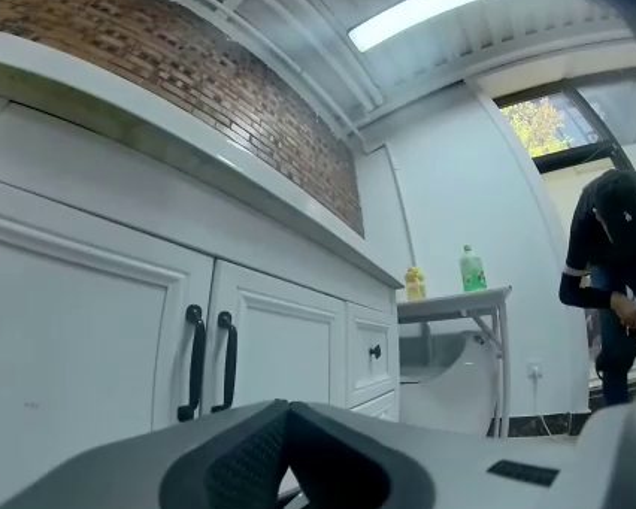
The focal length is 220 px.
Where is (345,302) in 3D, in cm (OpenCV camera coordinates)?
(6.0, 10.1, 47.4)

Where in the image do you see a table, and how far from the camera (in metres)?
(450, 305), 0.936 metres

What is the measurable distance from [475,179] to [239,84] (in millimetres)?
1757

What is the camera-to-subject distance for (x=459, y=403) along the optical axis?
0.763 m

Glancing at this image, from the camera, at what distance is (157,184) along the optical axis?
21.8 centimetres

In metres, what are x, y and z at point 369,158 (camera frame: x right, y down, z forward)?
(0.534, -0.978, 2.271)

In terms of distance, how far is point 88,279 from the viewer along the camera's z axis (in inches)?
5.52

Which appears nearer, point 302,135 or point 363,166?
point 302,135

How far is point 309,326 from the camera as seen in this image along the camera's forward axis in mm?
368

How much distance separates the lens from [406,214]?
1.847 metres

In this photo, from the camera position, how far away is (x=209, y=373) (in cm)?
20.7

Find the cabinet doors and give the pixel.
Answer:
[61, 356]

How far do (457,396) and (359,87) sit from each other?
2.526 meters

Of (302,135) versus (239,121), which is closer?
(239,121)

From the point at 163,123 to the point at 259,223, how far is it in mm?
185

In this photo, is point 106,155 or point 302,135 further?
point 302,135

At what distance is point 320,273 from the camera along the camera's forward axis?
430mm

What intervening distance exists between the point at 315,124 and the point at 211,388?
6.939 ft

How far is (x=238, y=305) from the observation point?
0.869ft
